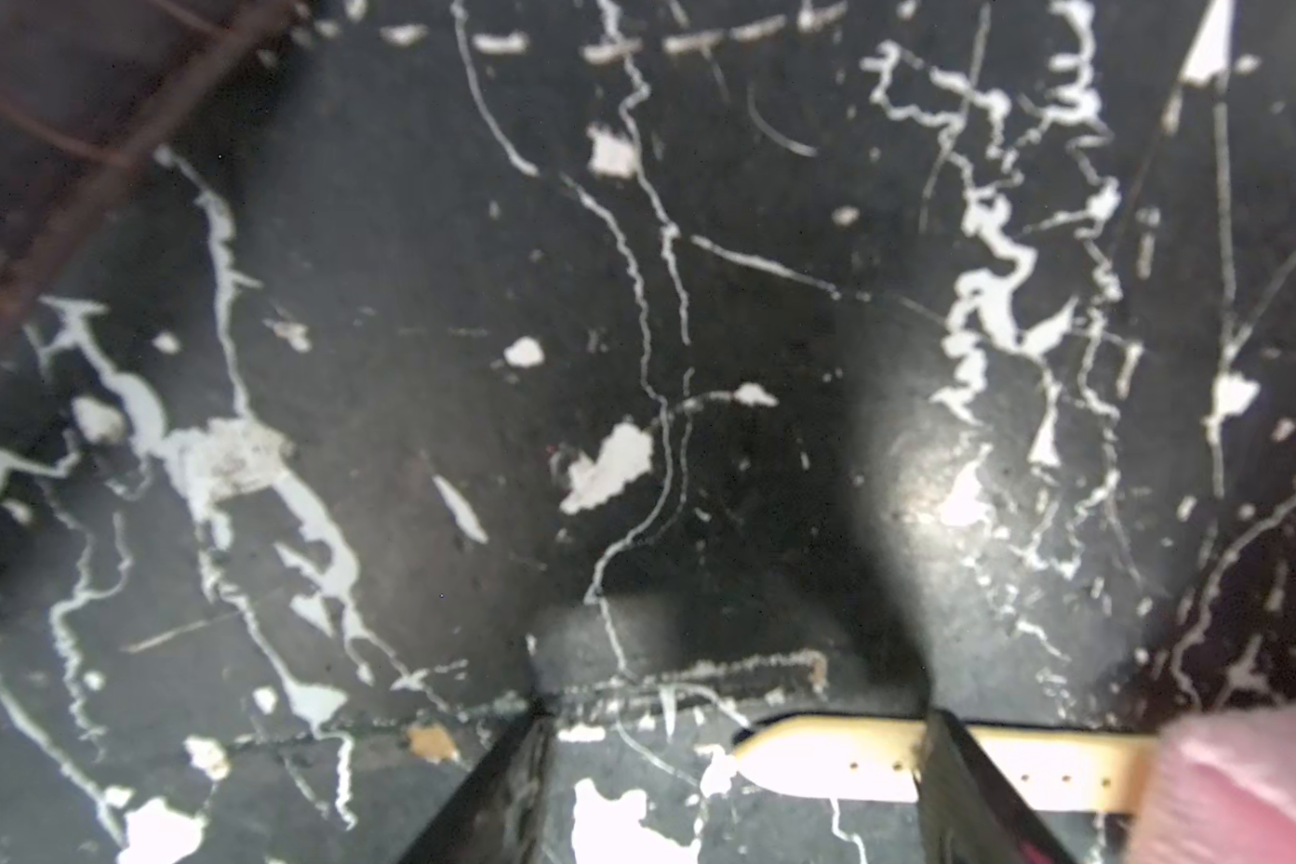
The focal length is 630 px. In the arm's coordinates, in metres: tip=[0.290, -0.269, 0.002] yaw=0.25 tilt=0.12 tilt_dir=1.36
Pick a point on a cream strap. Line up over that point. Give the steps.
Cream strap: pixel (836, 770)
Spot straight below the gripper: (739, 713)
Gap right in the image ≈ 0.017 m
Gap up in the image ≈ -0.011 m
Image right, in the arm's axes = (cos(yaw), sin(yaw)) = (cos(0.25), sin(0.25)) = (0.969, 0.247)
Image up, in the arm's axes = (-sin(yaw), cos(yaw)) = (-0.247, 0.969)
Move = gap right · image right + gap up · image up = 0.017 · (0.969, 0.247) + (-0.011) · (-0.247, 0.969) = (0.019, -0.006) m
Goal = tip + move = (0.290, -0.269) + (0.019, -0.006) = (0.309, -0.275) m
Length of the move = √(0.019² + (-0.006)²) = 0.01992 m
Lined up before moving (within 0.02 m)? 0.01992 < 0.02, so yes
